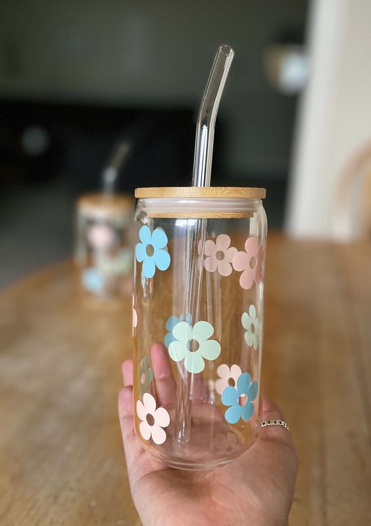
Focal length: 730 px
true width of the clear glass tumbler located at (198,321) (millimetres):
69
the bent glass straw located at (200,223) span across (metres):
0.009
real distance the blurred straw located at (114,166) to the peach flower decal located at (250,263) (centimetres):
32.4
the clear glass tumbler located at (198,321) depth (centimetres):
39.2
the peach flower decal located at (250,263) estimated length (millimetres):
27
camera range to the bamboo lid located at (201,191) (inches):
13.9
